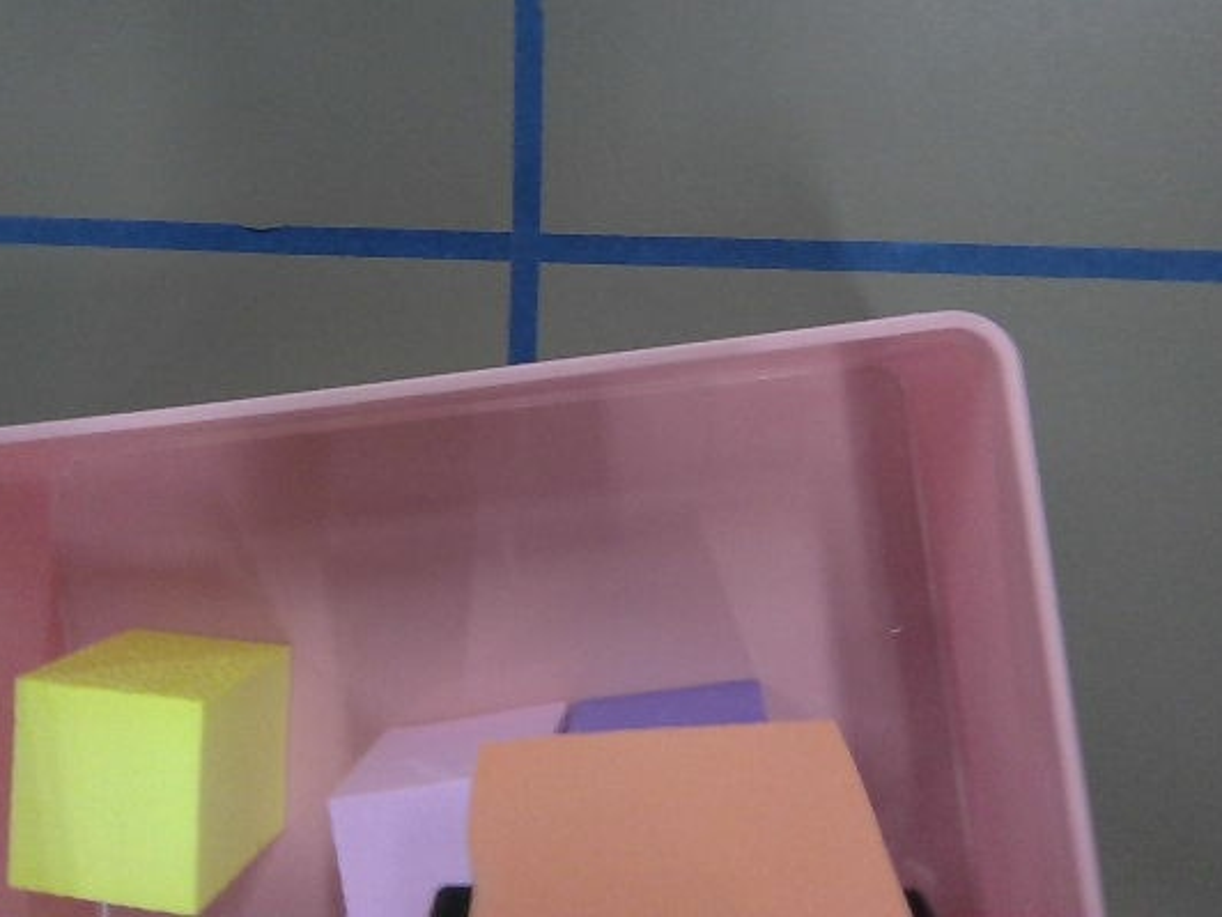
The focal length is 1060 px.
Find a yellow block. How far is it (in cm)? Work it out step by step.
Location: (152, 734)
Endpoints: (15, 765), (283, 778)
Apparent size = √((283 − 15)² + (778 − 765)²) = 268 px
Physical size ≈ 8.4 cm
Depth = focal length × physical size / apparent size = 1060 × 8.4 / 268 = 33.2 cm
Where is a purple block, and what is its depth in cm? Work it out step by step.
Location: (713, 704)
Endpoints: (567, 712), (762, 700)
Apparent size = √((762 − 567)² + (712 − 700)²) = 195 px
Physical size ≈ 6.5 cm
Depth = focal length × physical size / apparent size = 1060 × 6.5 / 195 = 35.3 cm
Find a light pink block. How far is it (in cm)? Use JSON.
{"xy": [400, 807], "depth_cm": 30.6}
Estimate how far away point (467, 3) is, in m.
0.365
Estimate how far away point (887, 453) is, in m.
0.344
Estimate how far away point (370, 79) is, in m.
0.370
